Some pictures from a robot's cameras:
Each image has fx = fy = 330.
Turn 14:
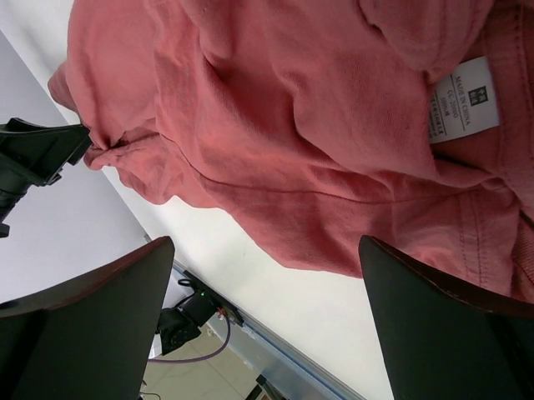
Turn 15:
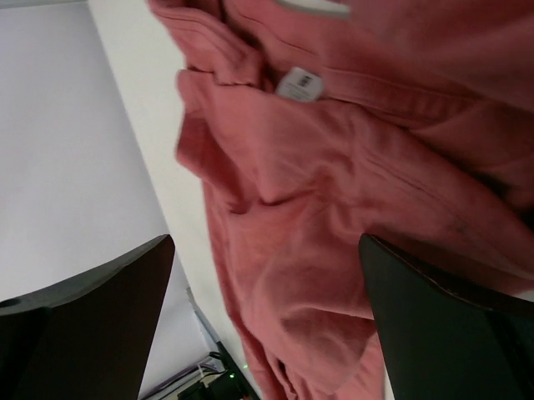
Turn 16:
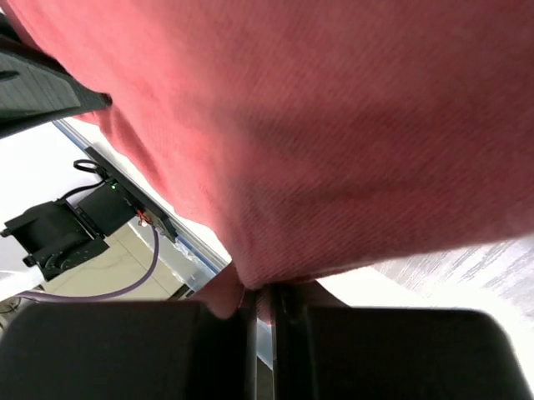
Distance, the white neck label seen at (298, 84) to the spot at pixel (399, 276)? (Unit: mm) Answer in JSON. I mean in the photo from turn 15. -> {"answer_mm": 112}
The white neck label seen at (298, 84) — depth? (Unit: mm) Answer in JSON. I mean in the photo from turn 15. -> {"answer_mm": 172}
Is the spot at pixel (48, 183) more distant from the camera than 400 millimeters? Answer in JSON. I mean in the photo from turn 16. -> {"answer": true}
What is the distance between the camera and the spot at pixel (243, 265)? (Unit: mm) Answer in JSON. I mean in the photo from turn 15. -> {"answer_mm": 225}
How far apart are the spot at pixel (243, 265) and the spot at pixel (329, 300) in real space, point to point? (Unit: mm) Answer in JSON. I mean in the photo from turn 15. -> {"answer_mm": 82}
